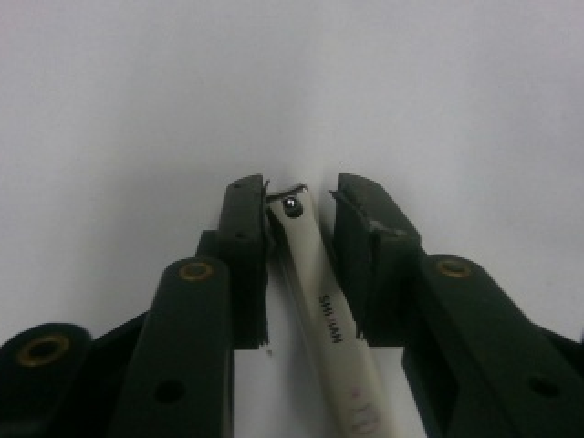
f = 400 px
### How far is the point at <97, 367> from where the picture was taken? Tell me briefly.
Roughly 59 millimeters.

### how far away is the white clipper at <323, 316> from the camera in this shot
Tell me briefly.
89 millimeters.

### Of the two, the point at <68, 48> and the point at <117, 371>, which one is farther back? Tell me briefly.
The point at <68, 48>, by depth.

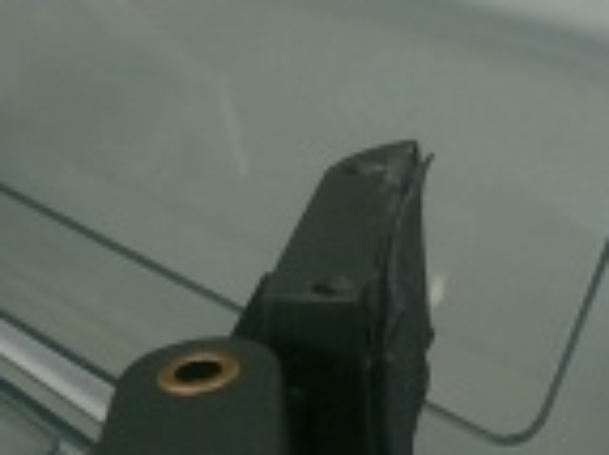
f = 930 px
### How far is the point at <176, 376> from where the picture was taken? Tell me briefly.
Roughly 73 millimeters.

### how far away is the point at <244, 397> from the camera in this shot
Tell me briefly.
68 millimeters.

### Of the two, the point at <176, 389> and the point at <31, 406>, which one is farther back? Tell me briefly.
The point at <31, 406>, by depth.

